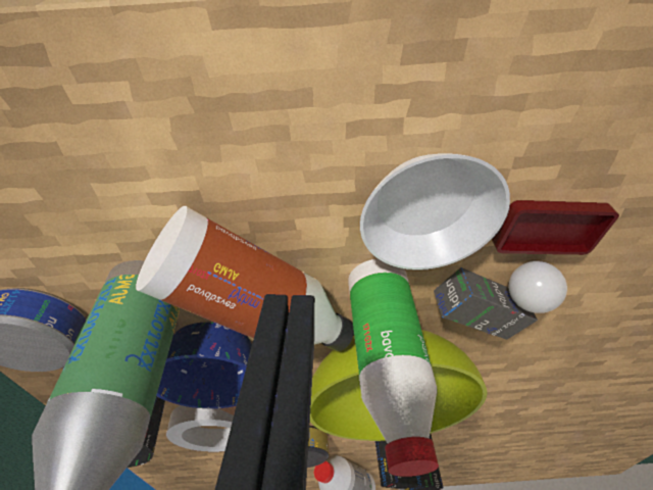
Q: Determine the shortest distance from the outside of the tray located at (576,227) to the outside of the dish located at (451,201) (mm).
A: 20
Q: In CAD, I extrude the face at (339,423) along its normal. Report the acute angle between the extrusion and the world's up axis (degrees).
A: 82
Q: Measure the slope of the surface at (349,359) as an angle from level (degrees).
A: 79
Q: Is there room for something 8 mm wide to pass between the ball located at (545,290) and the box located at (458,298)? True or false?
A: False.
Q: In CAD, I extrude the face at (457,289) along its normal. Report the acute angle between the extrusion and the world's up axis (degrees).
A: 90
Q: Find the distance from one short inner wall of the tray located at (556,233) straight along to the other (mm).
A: 74
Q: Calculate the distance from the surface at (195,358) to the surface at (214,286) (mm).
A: 203
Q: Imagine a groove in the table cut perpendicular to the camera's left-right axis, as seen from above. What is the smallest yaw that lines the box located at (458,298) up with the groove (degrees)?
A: 57
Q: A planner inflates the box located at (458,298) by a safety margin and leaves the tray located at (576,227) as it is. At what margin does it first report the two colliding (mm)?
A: 34
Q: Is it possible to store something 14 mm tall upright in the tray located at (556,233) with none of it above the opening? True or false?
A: False.
